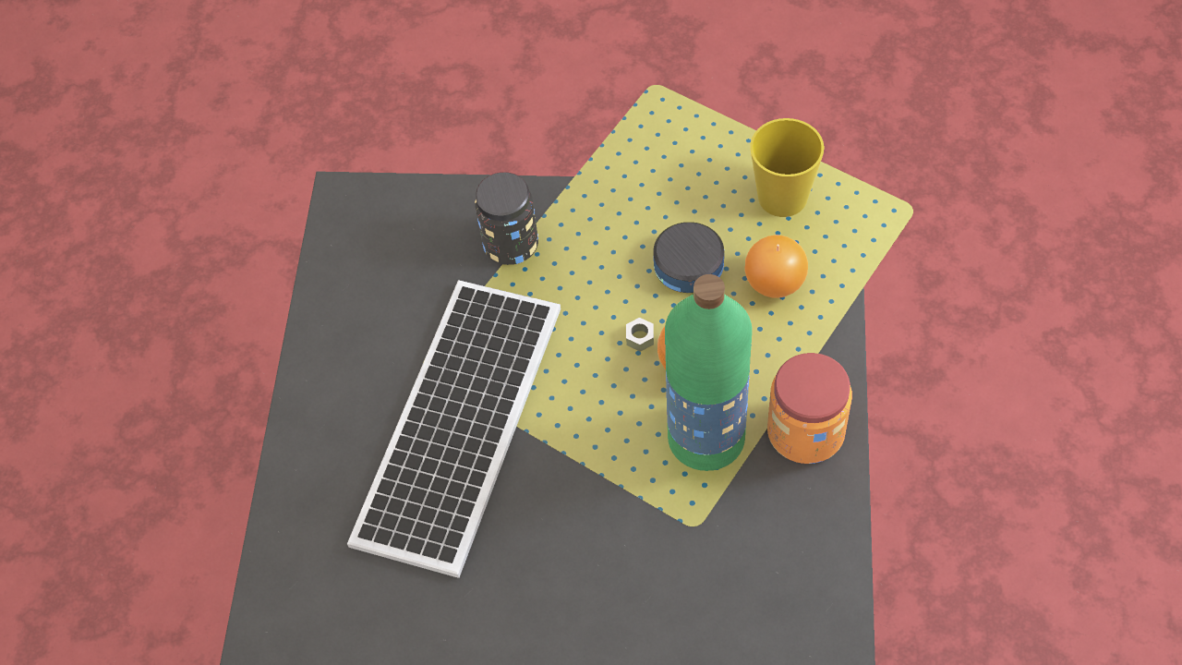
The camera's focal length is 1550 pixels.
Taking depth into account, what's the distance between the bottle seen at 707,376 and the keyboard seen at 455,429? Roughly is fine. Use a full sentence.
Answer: The vector from the bottle seen at 707,376 to the keyboard seen at 455,429 has a length of 0.3 m.
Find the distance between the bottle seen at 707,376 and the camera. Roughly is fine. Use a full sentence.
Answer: The camera is separated from the bottle seen at 707,376 by 1.6 m.
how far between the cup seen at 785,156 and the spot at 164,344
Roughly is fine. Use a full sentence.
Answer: The segment joining the cup seen at 785,156 and the spot at 164,344 has a length of 1.5 m.
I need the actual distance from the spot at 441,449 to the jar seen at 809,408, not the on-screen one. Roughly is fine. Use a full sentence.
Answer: The spot at 441,449 and the jar seen at 809,408 sit about 0.4 m from each other.
